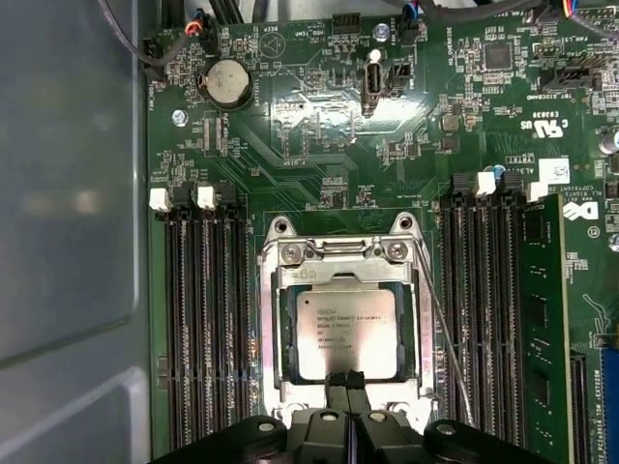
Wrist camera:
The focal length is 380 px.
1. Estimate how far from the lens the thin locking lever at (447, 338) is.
Looks like 6.6 inches.
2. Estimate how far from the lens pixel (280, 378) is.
Looks like 6.7 inches.
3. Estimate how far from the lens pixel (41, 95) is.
Looks like 4.6 inches.
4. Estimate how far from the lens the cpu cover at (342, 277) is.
Looks like 6.5 inches.
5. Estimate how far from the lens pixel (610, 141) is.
Looks like 6.4 inches.
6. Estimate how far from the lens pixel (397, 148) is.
Looks like 6.8 inches.
